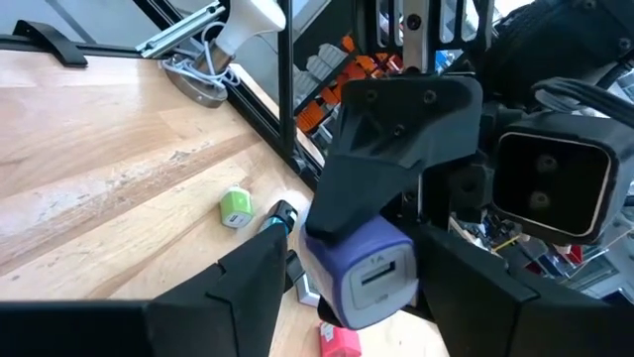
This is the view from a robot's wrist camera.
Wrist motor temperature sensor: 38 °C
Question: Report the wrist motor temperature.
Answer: 38 °C

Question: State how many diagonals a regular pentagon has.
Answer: A regular pentagon has five diagonals.

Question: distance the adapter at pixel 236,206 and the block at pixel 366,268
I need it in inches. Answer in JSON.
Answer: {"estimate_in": 10.6}

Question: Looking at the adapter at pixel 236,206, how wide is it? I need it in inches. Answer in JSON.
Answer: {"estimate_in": 1.4}

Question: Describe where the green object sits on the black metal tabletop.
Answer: The tabletop isn't black metal but light brown wood, and the green object sits on it near the middle of the view.

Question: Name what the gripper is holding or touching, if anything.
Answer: A purple and white USB charger

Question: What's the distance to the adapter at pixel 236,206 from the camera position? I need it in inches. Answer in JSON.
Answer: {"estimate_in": 13.6}

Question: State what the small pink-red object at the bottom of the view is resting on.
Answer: The wooden table

